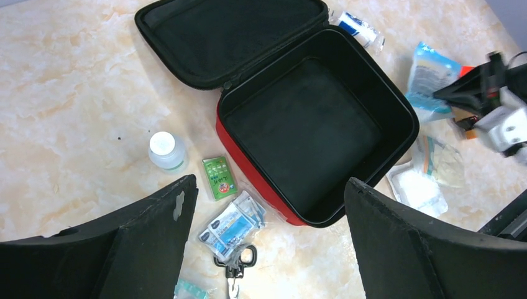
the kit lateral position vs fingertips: Right: 84 mm
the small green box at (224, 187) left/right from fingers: Left: 65 mm
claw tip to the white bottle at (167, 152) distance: 200 mm
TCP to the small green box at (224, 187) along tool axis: 131 mm
